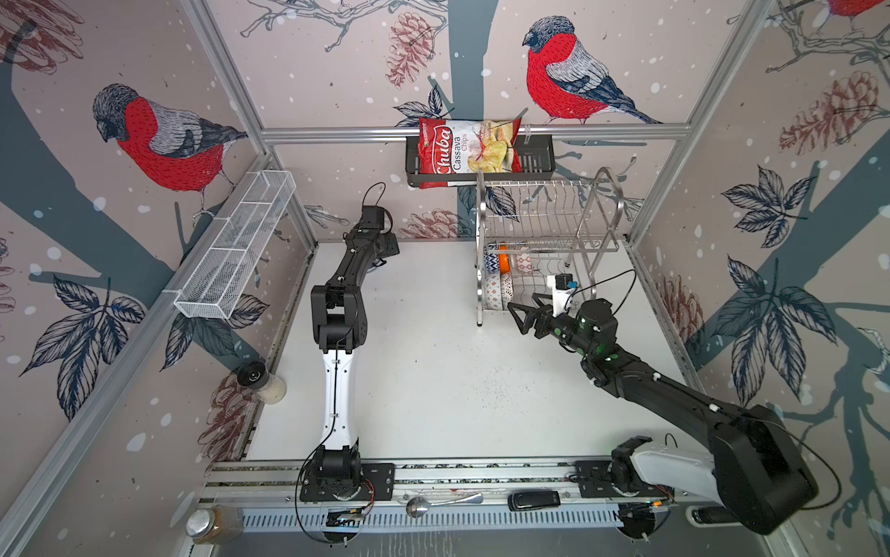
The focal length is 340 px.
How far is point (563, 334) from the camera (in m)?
0.715
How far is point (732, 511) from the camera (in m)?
0.439
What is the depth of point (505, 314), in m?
0.974
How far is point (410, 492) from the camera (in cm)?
73.3
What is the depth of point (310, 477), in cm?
74.5
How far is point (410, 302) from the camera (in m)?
1.072
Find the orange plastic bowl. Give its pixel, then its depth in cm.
(505, 265), 101.3 cm
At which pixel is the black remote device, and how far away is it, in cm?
(530, 500), 68.3 cm
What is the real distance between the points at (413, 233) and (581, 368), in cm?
81.6
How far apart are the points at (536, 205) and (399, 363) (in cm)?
68.3
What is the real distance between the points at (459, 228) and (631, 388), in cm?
82.4
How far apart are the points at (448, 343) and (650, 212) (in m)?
0.847
